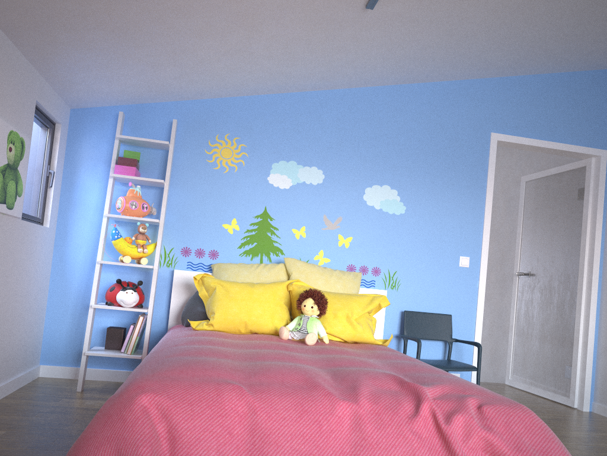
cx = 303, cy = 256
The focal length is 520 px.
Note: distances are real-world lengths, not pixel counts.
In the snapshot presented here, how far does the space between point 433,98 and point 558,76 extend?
1100mm

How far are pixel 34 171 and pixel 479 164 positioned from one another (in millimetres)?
3188

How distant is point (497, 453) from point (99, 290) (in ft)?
9.27

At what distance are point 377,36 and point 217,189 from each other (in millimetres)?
1506

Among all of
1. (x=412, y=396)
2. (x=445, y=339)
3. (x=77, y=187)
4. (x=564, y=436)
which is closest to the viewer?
(x=412, y=396)

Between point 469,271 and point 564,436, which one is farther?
point 469,271

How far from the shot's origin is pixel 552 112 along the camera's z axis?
4252 mm

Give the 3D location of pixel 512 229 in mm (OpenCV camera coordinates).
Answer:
(2255, -296, 5665)

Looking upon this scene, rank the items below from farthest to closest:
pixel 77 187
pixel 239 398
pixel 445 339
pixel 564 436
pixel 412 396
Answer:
1. pixel 445 339
2. pixel 77 187
3. pixel 564 436
4. pixel 412 396
5. pixel 239 398

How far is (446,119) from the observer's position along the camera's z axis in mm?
4100

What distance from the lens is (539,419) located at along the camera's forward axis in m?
1.91

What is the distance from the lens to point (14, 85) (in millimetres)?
2680

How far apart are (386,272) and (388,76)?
1.44 m

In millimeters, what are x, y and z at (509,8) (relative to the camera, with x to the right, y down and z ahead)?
(1157, -1393, 2949)

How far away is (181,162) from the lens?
3.75 meters

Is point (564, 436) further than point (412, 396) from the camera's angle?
Yes

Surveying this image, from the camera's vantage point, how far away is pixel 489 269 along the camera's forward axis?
604 centimetres

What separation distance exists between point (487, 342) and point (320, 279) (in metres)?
3.20

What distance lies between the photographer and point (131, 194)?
348 centimetres

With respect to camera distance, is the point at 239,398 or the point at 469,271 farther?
the point at 469,271

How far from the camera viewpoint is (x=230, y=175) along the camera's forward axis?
12.5ft

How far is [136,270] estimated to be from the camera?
3678 mm

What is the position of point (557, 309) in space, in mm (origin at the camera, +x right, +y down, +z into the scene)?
(2220, 455, 4588)
